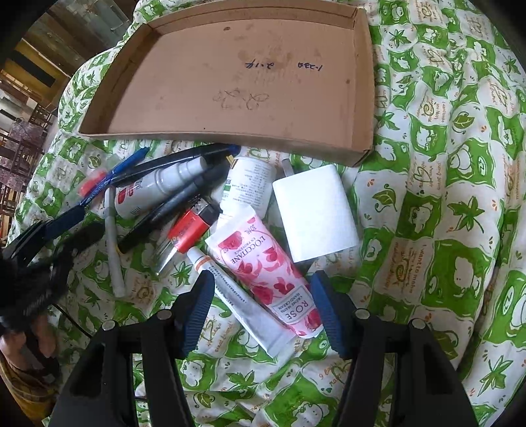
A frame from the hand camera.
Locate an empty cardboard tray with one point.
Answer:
x=230, y=138
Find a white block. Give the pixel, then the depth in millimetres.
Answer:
x=316, y=210, 126 mm
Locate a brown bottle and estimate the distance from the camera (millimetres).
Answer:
no brown bottle visible
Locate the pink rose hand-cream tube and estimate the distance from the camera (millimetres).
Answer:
x=263, y=263, 125 mm
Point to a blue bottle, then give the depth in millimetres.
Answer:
not found
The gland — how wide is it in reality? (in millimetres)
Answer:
gland not visible
